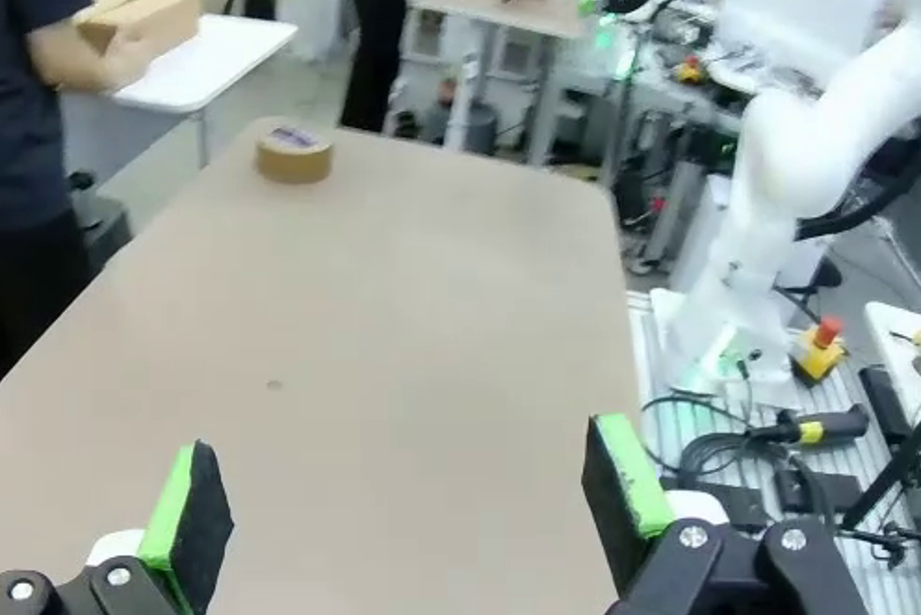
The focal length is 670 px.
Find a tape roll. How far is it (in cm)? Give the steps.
Pixel: (294, 155)
Endpoints: (257, 154), (331, 154)
Apparent size = 331 − 257 = 74 px
Real size ≈ 10.3 cm
Depth = focal length × real size / apparent size = 670 × 10.3 / 74 = 93.3 cm
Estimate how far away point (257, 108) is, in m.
3.284
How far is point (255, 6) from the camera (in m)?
3.800
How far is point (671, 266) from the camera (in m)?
2.493
